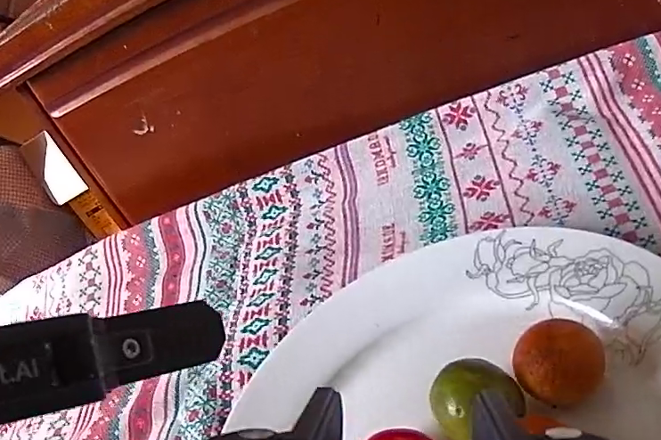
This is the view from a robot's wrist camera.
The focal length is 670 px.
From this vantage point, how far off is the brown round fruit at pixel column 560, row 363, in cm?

About 20.8 centimetres.

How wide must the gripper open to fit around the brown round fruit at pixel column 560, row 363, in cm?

About 3.1 centimetres.

